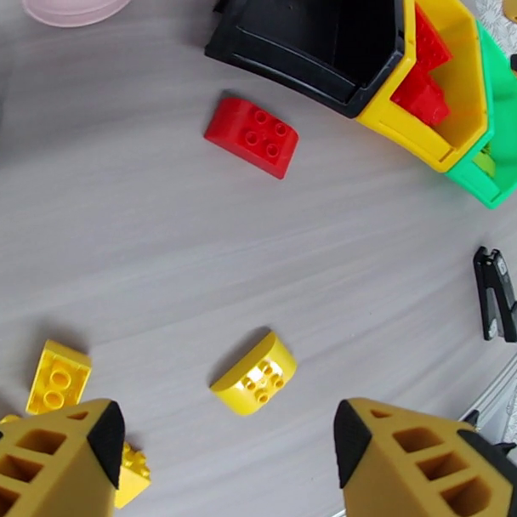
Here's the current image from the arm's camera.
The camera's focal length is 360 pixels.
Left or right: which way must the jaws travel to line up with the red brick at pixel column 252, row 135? right
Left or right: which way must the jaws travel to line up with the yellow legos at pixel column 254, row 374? right
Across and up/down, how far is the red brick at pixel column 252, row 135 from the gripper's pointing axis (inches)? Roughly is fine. 1 in to the right, 2 in up
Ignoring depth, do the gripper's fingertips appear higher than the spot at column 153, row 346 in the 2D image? no
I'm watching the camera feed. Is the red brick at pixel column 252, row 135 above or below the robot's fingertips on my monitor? above
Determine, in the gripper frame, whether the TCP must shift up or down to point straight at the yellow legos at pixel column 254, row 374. down
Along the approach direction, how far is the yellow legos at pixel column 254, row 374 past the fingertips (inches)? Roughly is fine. 4 in
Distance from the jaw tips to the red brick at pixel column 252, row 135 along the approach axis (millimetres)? 173 mm
